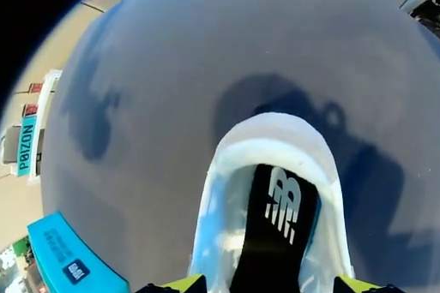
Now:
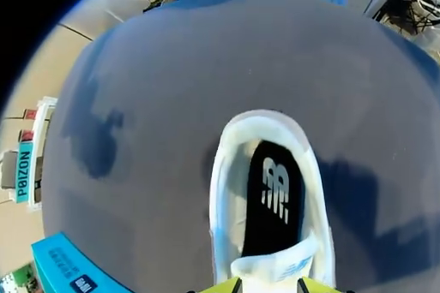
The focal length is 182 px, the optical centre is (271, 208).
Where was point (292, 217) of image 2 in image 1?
[300, 238]
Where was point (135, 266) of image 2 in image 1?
[129, 256]
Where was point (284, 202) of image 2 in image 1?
[291, 221]
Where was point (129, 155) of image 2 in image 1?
[126, 139]
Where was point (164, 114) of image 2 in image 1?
[165, 96]
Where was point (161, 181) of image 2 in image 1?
[157, 171]
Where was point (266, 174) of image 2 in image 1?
[273, 185]
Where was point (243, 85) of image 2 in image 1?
[258, 69]
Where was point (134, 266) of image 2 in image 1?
[127, 255]
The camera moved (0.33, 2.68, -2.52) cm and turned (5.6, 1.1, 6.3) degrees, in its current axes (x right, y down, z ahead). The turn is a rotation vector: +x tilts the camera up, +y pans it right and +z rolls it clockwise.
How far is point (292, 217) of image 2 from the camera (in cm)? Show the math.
Match in image 1: (300, 238)
Lens distortion: small
Corrected for the turn = (300, 238) rotated by (-5.6, -1.1, -6.3) degrees = (301, 253)
Parallax in y = 253 - 217 = 36 px
Pixels from centre = 253 - 208 = 45 px
Depth = (focal length * move down - pixels from centre * move ahead) / parallax = (182 * 2.68 - 45 * (-2.52)) / 36 = (487.76 - (-113.4)) / 36 = 601.16 / 36 = 16.7 cm
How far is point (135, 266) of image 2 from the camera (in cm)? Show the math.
Match in image 1: (129, 256)
Lens distortion: too large to triangulate
Estimated depth ≈ 23.9 cm
